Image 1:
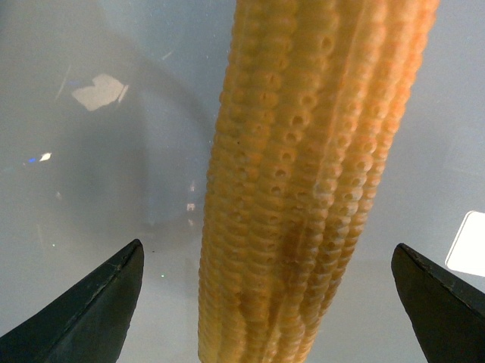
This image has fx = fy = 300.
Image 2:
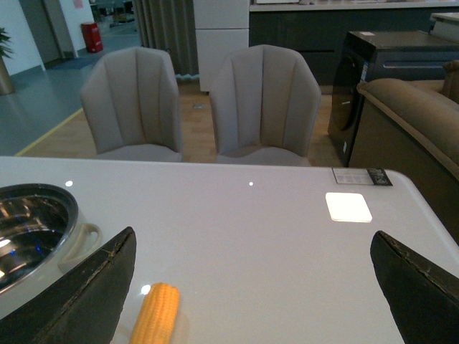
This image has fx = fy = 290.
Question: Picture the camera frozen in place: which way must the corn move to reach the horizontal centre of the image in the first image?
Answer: left

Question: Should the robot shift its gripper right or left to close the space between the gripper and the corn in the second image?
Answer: left

